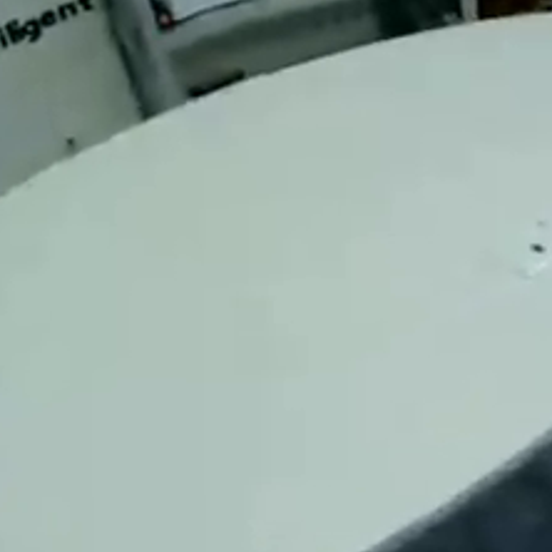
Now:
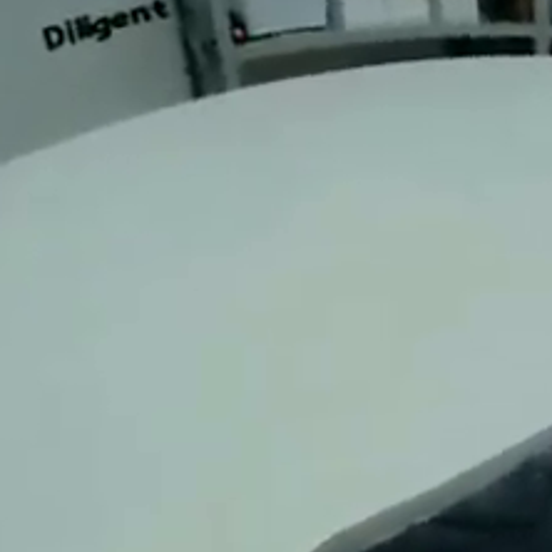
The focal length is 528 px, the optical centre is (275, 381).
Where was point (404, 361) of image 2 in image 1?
[286, 397]
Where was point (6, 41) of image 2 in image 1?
out of view
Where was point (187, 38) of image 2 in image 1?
[115, 27]
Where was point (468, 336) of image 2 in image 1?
[330, 373]
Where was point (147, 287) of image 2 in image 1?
[115, 350]
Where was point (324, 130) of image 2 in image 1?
[239, 166]
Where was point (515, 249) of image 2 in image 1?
[376, 288]
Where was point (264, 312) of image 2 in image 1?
[197, 366]
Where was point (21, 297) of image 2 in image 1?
[23, 363]
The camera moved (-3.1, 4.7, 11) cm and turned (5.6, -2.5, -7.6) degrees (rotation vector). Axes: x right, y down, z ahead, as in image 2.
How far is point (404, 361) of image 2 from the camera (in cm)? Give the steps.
In image 1: (286, 397)
Lens distortion: small
Corrected for the turn = (286, 397) rotated by (-5.6, 2.5, 7.6) degrees = (304, 452)
Disparity in x = 304 − 404 = -100 px
Pixels from centre = 304 − 275 = 29 px
Depth = (focal length × move right − pixels from centre × move ahead) / disparity = (528 × (-3.1) − 29 × 11) / (-100) = (-1636.8 − 319) / (-100) = -1955.8 / (-100) = 19.6 cm
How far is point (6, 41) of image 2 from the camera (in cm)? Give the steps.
In image 1: out of view, so can't triangulate
Estimated depth ≈ 159.7 cm
